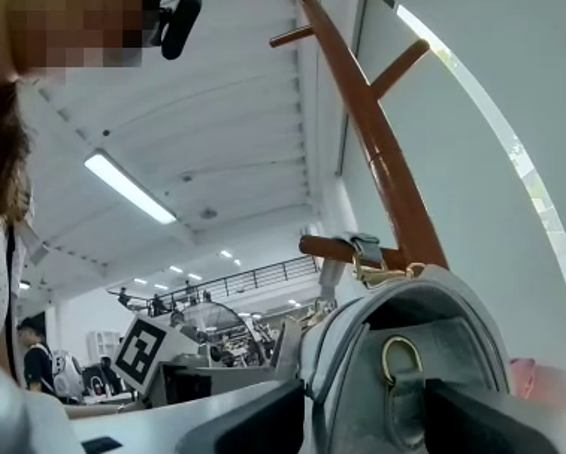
**Question:** How much more remote from the camera is the surface at (435, 84) than the surface at (314, 435), in cm?
**Answer:** 53.9 cm

**Question:** In this picture, how far from the camera is the surface at (262, 147), in cm?
**Answer:** 238.0 cm

**Question:** Tell which is farther away: the surface at (551, 193) or the surface at (417, 371).
**Answer:** The surface at (551, 193)

**Question:** Is the surface at (548, 151) at a shallower depth than the surface at (294, 103)?
**Answer:** Yes

**Question:** The surface at (294, 103) from the surface at (548, 151), distance, in cm?
**Answer:** 198.3 cm

